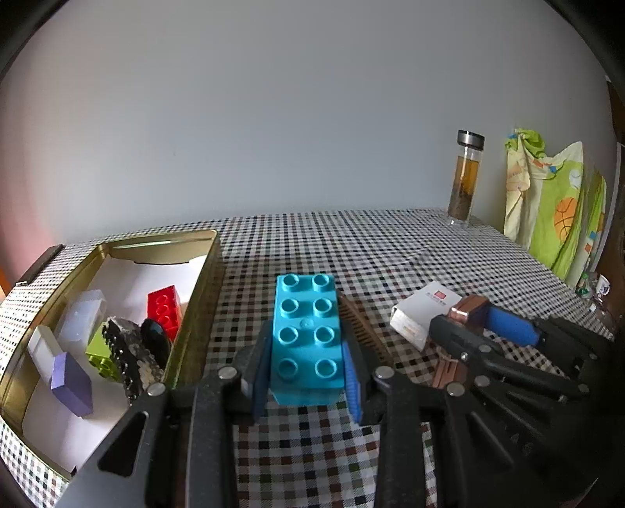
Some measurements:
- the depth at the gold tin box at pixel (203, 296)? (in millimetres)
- 186 millimetres
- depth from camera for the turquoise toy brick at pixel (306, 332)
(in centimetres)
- 10.2 centimetres
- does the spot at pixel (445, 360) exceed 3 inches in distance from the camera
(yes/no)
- yes
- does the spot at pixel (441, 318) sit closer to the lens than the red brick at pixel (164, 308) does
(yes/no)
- yes
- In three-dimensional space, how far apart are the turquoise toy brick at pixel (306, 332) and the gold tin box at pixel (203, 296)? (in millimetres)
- 119 millimetres
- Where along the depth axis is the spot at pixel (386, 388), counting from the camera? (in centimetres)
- 6.8 centimetres
